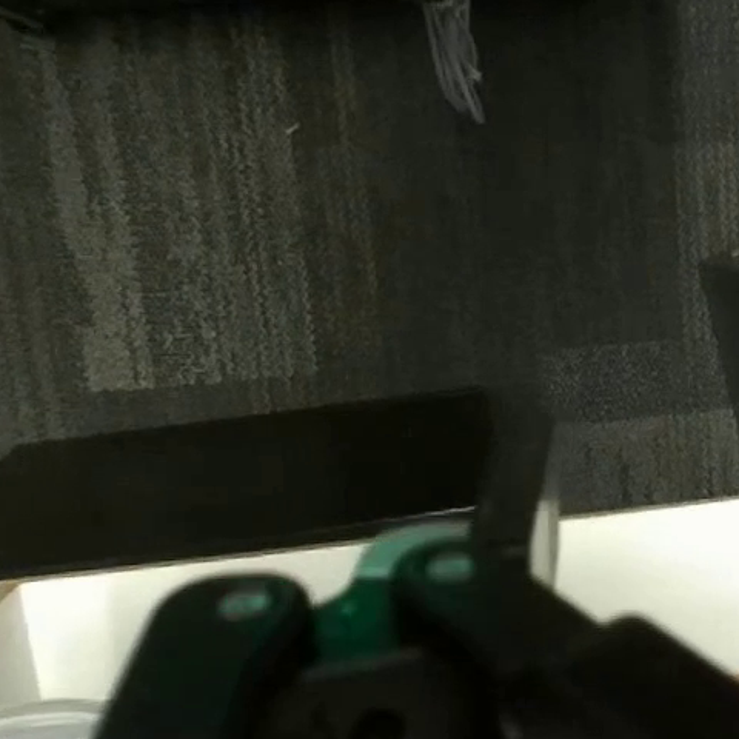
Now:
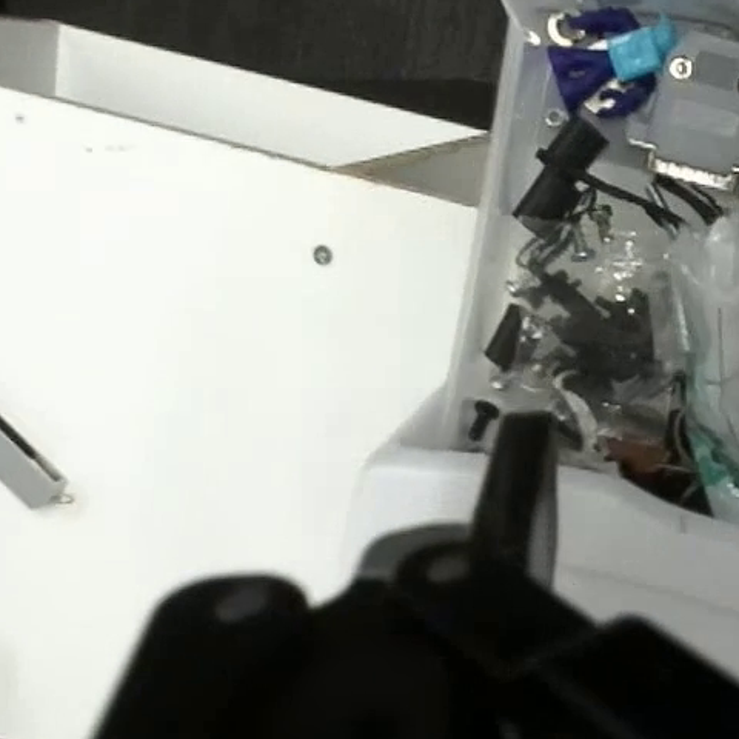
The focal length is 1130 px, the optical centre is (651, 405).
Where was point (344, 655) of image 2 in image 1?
on the gripper
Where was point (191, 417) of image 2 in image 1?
out of view
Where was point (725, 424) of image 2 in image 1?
out of view
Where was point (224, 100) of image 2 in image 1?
out of view
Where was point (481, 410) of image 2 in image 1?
out of view
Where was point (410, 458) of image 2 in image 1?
out of view
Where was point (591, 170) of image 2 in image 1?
out of view
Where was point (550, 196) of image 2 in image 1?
out of view
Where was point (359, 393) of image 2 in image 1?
out of view
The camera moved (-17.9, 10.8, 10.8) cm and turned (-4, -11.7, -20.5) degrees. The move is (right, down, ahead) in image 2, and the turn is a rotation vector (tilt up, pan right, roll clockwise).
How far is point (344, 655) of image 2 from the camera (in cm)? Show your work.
Match in image 1: it moves with the camera, so can't triangulate
Depth: about 11.0 cm
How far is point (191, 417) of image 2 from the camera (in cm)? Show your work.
Match in image 1: out of view, so can't triangulate
Depth: about 46.8 cm
